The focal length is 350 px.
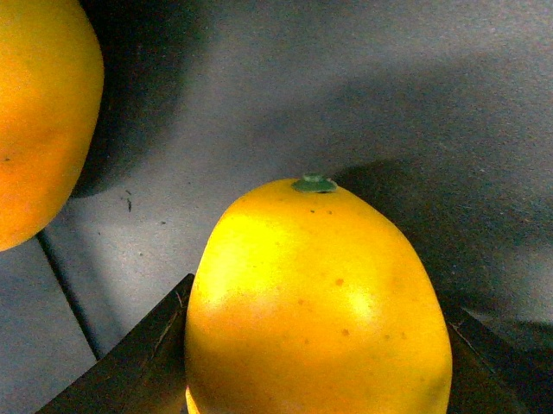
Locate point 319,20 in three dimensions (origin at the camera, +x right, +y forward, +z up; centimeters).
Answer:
(1.1, 8.8, 5.0)

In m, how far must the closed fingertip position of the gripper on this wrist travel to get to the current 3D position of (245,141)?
0.05

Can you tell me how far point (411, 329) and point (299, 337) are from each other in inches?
0.86

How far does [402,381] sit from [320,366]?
16 mm

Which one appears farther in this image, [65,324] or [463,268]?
[65,324]

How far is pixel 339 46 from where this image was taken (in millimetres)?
89

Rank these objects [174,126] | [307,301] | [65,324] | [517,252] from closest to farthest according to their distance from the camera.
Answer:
1. [307,301]
2. [517,252]
3. [174,126]
4. [65,324]

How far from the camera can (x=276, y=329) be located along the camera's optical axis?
6.5cm

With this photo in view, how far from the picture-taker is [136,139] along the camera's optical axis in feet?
0.41

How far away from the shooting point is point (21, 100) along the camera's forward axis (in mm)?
86

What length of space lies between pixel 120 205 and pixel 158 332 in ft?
0.28

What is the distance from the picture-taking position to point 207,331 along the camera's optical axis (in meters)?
0.07

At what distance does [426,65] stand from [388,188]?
3.2cm

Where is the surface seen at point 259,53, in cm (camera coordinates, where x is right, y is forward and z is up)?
(-0.5, 9.8, 4.5)

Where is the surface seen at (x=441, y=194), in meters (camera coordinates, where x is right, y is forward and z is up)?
(0.044, 0.090, 0.004)

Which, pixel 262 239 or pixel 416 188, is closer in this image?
pixel 262 239

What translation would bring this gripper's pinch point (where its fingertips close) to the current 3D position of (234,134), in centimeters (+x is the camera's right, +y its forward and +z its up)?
(-2.1, 0.9, 4.7)

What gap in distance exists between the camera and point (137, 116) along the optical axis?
12.3 centimetres

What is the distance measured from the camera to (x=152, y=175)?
0.13 m

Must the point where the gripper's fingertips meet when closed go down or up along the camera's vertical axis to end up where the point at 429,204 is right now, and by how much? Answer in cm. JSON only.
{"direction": "up", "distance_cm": 2.4}

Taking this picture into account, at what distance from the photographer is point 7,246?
12.0 cm

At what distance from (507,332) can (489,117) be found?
0.06 m

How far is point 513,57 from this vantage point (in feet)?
0.25

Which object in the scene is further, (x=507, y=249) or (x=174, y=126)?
(x=174, y=126)

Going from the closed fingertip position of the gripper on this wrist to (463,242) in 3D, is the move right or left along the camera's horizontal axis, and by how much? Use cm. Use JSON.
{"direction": "right", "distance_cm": 4.3}

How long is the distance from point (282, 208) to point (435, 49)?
0.05m

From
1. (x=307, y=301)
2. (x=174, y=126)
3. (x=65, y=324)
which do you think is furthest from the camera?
(x=65, y=324)
